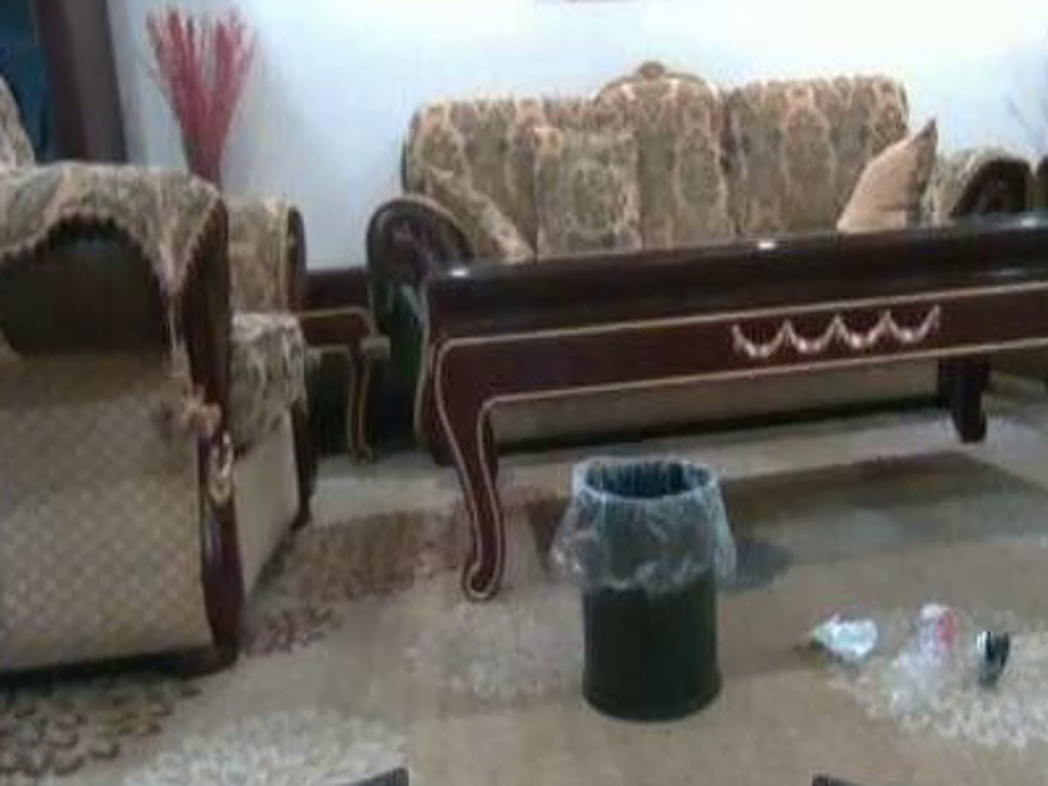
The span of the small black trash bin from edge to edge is 0.7ft.
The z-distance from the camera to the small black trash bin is 4.0ft.
